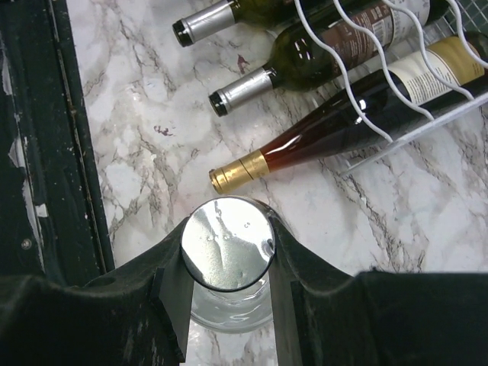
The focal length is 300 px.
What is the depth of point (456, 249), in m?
0.356
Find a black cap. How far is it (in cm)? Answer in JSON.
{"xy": [181, 34], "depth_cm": 33.4}
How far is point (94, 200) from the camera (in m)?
0.365
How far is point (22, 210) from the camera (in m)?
0.359
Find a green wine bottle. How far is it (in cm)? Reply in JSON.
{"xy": [300, 66], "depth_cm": 31.9}
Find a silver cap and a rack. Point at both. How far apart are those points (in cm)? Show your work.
Silver cap: pixel (227, 239), depth: about 10.8 cm
Rack: pixel (467, 15), depth: about 32.5 cm
Difference in the image plane: about 32.3 cm
Depth difference = 32.5 - 10.8 = 21.7 cm
Distance = sqrt(difference in the image plane^2 + depth difference^2) = sqrt(32.3^2 + 21.7^2) = 38.9 cm
